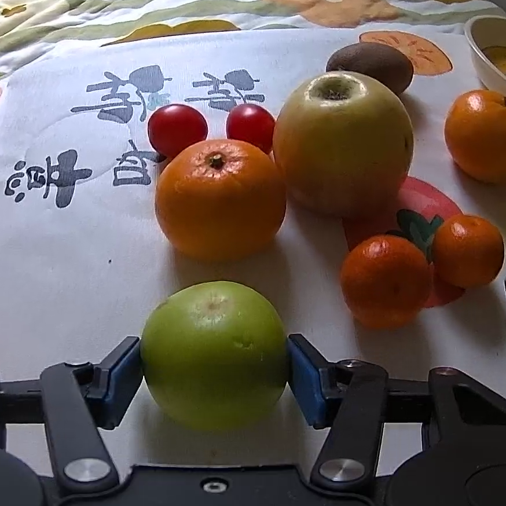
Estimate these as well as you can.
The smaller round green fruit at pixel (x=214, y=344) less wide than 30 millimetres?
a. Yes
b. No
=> b. No
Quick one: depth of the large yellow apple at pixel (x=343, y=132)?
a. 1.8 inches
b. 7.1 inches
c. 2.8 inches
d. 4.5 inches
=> b. 7.1 inches
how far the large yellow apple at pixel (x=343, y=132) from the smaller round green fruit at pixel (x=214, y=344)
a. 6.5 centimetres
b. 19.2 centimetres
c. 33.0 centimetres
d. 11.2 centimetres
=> d. 11.2 centimetres
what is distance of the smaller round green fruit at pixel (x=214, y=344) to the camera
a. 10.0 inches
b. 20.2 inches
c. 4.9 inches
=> c. 4.9 inches
